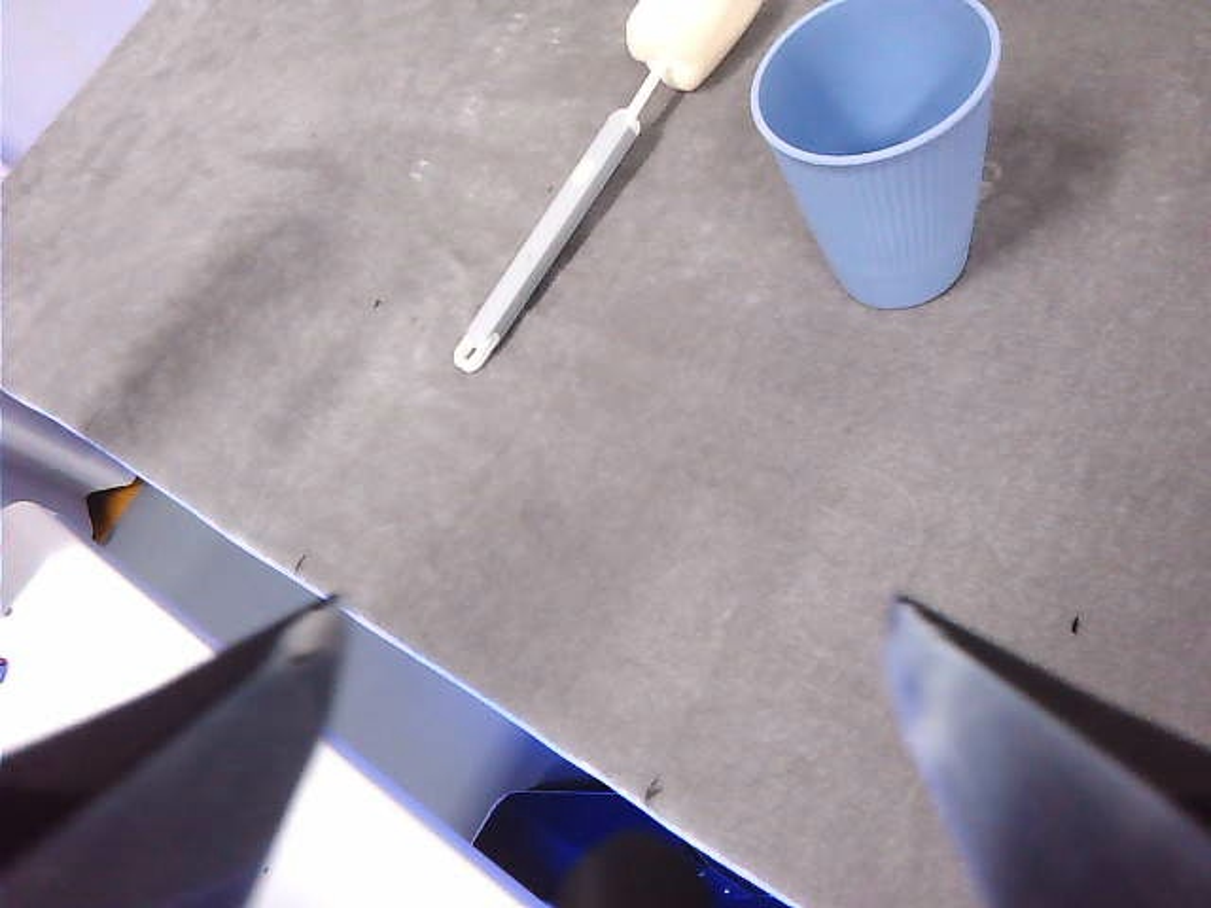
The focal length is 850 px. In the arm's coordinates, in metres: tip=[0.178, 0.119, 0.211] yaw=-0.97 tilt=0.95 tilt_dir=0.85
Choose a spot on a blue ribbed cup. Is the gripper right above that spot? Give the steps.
Blue ribbed cup: at (873, 95)
Spot straight below the gripper: (804, 808)
Gap right in the picture: about 0.065 m
Gap up in the picture: about 0.250 m
Picture right, in the arm's axes = (cos(yaw), sin(yaw)) = (cos(-0.97), sin(-0.97)) = (0.565, -0.825)
Picture up, in the arm's axes = (-sin(yaw), cos(yaw)) = (0.825, 0.565)
Move = gap right * picture right + gap up * picture up = 0.065 * (0.565, -0.825) + 0.250 * (0.825, 0.565) = (0.243, 0.088) m
New position = tip + move = (0.178, 0.119) + (0.243, 0.088) = (0.421, 0.207) m
Length of the move = sqrt(0.243^2 + 0.088^2) = 0.258 m
Lined up (within 0.02 m)? 0.258 >= 0.02, so no
